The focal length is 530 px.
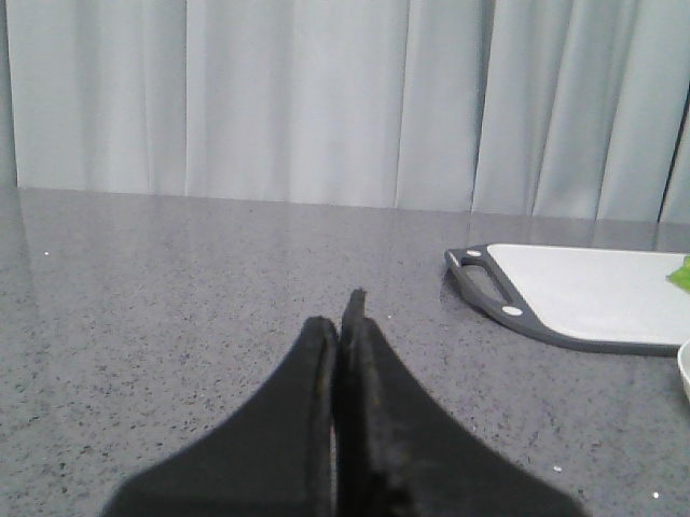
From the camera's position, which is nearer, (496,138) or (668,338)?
(668,338)

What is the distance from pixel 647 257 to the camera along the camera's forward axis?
0.592 metres

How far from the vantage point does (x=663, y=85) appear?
749 mm

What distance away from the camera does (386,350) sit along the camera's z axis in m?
0.106

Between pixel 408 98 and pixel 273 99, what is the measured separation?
194 mm

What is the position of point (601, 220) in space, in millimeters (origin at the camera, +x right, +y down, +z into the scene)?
(380, -21, 794)

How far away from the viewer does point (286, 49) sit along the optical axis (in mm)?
742

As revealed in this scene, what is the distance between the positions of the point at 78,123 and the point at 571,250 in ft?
2.262

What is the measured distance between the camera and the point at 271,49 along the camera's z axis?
74.1 centimetres

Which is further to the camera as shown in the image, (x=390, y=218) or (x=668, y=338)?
(x=390, y=218)

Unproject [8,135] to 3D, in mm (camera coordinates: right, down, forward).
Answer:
(-491, -145, 775)

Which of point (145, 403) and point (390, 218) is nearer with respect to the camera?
point (145, 403)

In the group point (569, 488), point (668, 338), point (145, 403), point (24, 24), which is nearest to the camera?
point (569, 488)

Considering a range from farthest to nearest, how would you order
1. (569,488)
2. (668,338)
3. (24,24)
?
1. (24,24)
2. (668,338)
3. (569,488)

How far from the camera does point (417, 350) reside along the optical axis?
37.1cm

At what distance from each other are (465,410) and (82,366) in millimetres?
233

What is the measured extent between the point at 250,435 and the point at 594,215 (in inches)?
33.16

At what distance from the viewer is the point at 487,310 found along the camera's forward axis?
430mm

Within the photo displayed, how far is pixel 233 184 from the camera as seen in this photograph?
31.36 inches

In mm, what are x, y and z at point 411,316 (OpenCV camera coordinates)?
(53, 66, 427)

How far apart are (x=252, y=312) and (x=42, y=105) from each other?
1.828ft

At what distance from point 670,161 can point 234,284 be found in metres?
0.671

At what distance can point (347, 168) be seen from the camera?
0.789 metres
